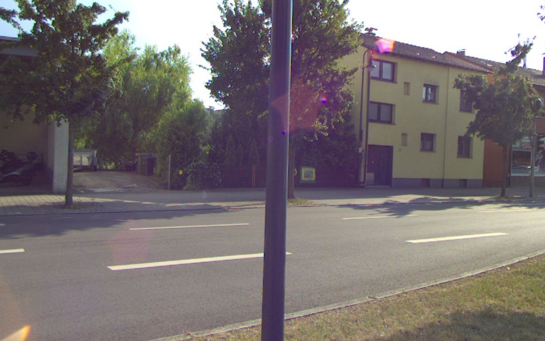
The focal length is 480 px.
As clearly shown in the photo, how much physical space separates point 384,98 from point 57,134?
56.3ft

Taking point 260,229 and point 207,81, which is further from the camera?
point 207,81

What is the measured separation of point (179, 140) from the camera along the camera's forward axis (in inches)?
905

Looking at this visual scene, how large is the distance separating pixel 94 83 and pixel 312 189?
36.0 feet

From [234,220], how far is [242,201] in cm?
473

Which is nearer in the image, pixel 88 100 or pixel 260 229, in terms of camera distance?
pixel 260 229

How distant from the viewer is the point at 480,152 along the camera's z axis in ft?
105

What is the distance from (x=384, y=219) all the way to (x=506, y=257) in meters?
5.27

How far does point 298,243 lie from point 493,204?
1243cm

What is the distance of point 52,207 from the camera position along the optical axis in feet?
41.6

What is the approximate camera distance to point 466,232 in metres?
10.7

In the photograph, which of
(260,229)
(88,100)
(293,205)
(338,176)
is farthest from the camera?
(338,176)

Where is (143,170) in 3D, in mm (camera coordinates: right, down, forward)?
(-6564, -23, 24145)

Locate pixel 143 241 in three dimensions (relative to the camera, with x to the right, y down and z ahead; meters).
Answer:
(-2.25, 1.19, 8.29)

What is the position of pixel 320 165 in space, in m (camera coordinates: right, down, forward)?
(2.43, -0.26, 24.88)

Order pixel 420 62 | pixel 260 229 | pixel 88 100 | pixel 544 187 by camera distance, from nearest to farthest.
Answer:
pixel 260 229
pixel 88 100
pixel 420 62
pixel 544 187

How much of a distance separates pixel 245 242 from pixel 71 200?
766cm

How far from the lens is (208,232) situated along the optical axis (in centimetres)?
949

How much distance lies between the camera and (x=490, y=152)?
1365 inches

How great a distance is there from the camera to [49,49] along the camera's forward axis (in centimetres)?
1315

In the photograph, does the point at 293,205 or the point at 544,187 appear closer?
the point at 293,205

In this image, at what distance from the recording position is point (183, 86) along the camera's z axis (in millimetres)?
26180

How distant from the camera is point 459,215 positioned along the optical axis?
565 inches
